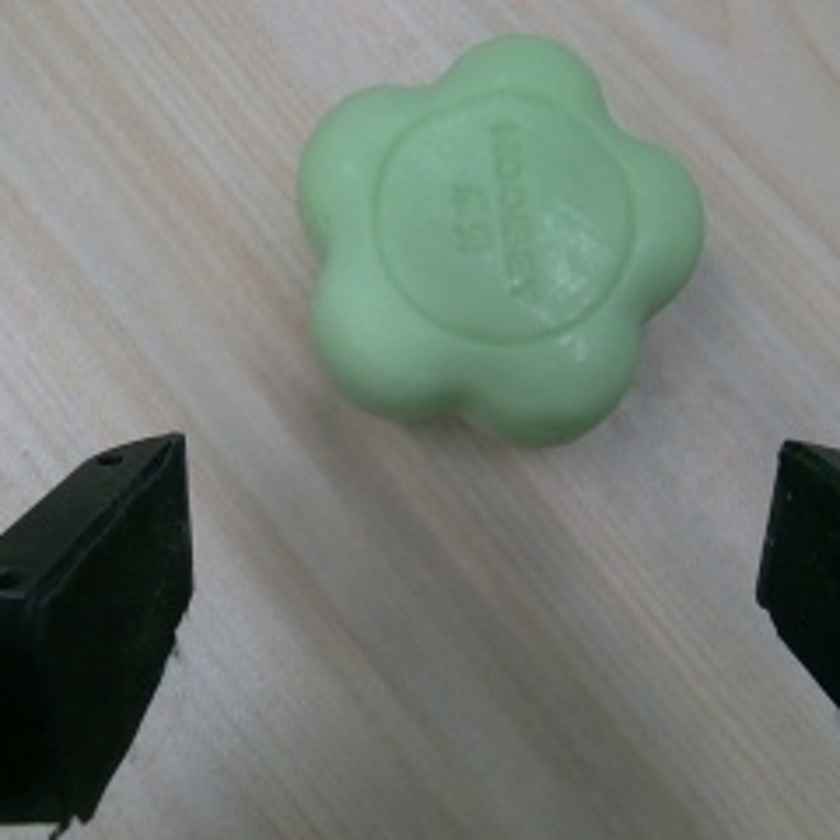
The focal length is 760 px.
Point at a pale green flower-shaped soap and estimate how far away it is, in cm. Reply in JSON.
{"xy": [502, 218], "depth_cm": 11.3}
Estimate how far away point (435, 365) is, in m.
0.11
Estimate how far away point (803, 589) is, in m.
0.09
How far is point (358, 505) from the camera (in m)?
0.14
